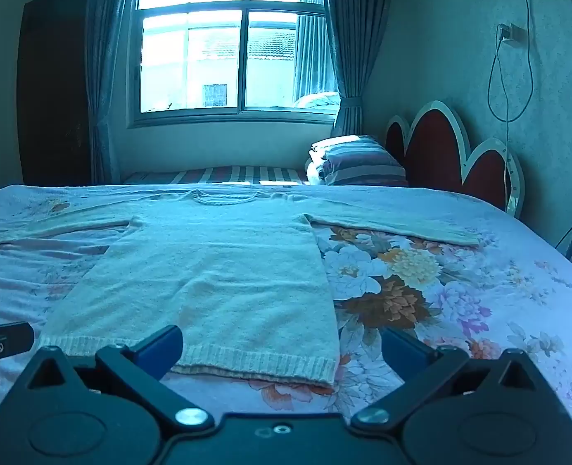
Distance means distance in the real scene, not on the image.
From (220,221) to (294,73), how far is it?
2010 millimetres

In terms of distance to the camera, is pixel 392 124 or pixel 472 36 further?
pixel 392 124

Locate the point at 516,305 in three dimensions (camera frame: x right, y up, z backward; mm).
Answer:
(365, -107, -375)

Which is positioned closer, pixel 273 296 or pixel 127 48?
pixel 273 296

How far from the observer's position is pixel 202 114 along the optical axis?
7.073ft

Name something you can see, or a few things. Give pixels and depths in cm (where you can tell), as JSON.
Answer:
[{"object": "cable", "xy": [502, 79]}, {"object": "pale floral sheet", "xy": [395, 289], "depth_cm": 42.1}]

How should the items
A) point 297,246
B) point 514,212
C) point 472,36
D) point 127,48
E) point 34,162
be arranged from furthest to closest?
point 34,162 → point 127,48 → point 472,36 → point 514,212 → point 297,246

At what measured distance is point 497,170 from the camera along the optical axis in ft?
3.488

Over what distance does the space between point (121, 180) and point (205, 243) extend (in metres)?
2.058

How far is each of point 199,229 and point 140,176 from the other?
180.0cm

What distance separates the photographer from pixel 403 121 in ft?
6.379

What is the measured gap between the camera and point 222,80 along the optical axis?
214.5cm

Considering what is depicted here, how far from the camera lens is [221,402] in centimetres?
23.8

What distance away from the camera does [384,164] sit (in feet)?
5.313

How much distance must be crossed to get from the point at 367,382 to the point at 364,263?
0.803ft

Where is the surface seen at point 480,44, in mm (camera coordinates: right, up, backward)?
(970, 975, -1104)

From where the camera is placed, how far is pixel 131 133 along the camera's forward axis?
2.083 meters

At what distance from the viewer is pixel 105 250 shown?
1.586 feet
